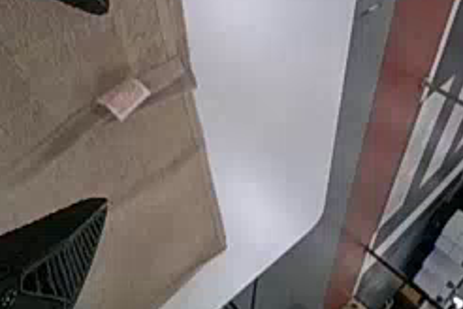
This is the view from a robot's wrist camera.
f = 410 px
The small white tag at [125, 98] has a width of 0.03 meters.
From the towel at [4, 78] to the small white tag at [125, 98] it is 0.08 meters.
Of the small white tag at [125, 98] and the towel at [4, 78], the one nearer the lens is the towel.
